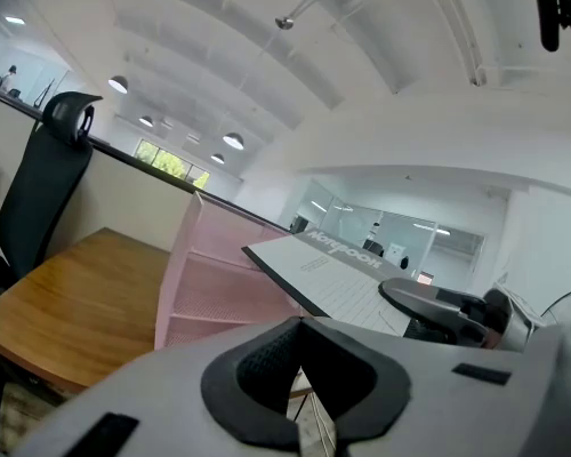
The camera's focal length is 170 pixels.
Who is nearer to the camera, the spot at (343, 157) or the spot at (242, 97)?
The spot at (343, 157), by the look of it.
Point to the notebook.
(330, 274)
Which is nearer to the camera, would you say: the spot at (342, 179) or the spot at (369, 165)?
Should be the spot at (369, 165).
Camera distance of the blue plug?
I don't see a blue plug.
